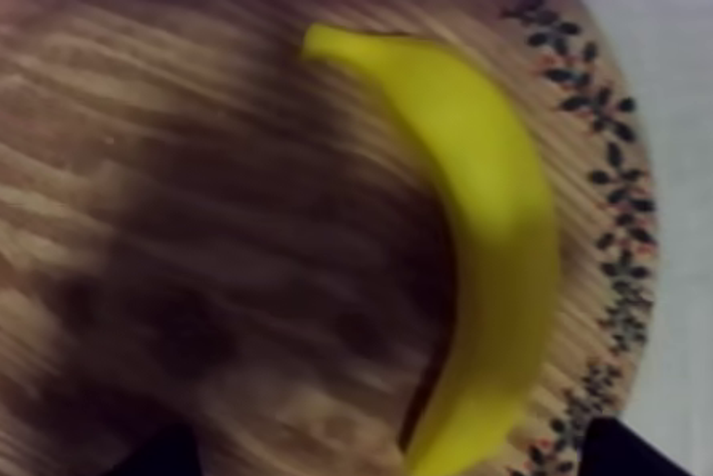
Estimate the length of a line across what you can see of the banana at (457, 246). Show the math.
Actual span ≈ 12.5 cm
Edges: (405, 36), (506, 439)
Span in the image = √((506 − 405)² + (439 − 36)²) = 415 px
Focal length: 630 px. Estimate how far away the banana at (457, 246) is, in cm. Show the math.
Distance from the camera = focal length × actual span / span in the image = 630 × 12.5 / 415 = 19.0 cm
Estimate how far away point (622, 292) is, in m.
0.21
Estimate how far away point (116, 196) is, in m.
0.17
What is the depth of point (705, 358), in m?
0.25
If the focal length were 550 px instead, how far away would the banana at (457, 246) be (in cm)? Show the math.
Distance from the camera = focal length × actual span / span in the image = 550 × 12.5 / 415 = 16.6 cm
